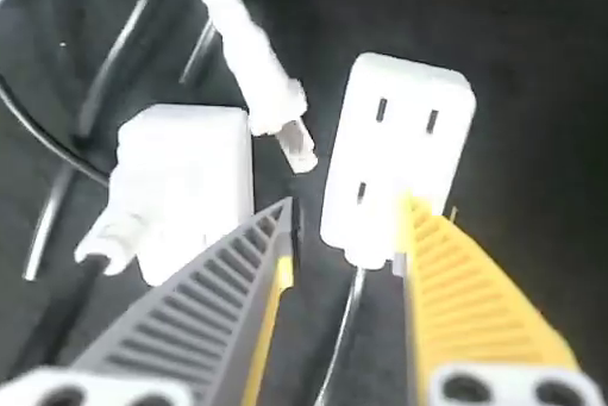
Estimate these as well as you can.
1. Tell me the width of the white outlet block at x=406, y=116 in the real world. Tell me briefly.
Roughly 3.1 cm.
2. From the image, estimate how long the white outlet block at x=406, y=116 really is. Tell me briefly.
Maybe 5.7 cm.
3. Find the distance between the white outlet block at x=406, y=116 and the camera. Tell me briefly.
That's 13.5 cm.
